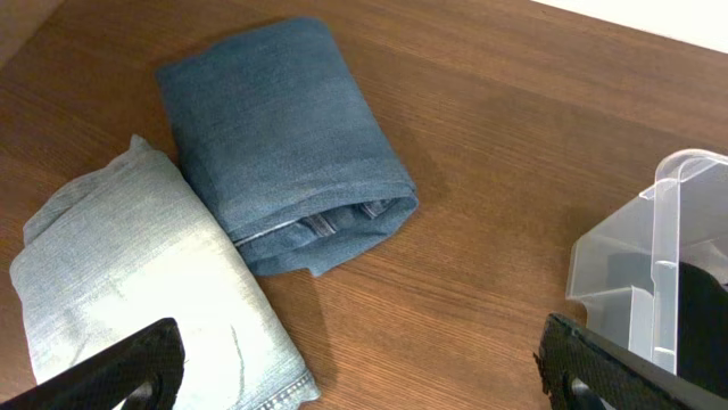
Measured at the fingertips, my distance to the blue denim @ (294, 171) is 0.237 meters.
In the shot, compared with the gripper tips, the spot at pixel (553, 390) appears lower.
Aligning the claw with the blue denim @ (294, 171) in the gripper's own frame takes 0.060 meters left and 0.040 meters down.
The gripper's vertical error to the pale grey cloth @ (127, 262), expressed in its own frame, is 0.094 meters down.
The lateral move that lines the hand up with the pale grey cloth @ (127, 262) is 0.185 meters left.
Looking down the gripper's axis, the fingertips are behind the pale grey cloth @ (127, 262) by 0.167 meters.
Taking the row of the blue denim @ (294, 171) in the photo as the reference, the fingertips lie below it.
